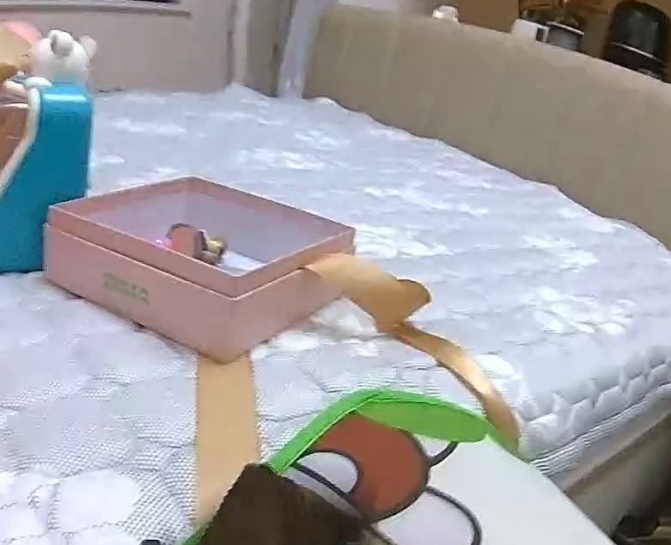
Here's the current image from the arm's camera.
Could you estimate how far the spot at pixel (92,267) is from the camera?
The depth is 0.48 m.
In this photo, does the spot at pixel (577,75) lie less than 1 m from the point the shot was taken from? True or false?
false
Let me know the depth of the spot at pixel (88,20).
Maybe 2.34 m.
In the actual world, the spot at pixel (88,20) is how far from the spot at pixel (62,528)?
They're about 2.52 m apart.
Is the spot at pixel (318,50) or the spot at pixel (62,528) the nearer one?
That's the spot at pixel (62,528).
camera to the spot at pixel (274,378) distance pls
0.44 m from the camera.
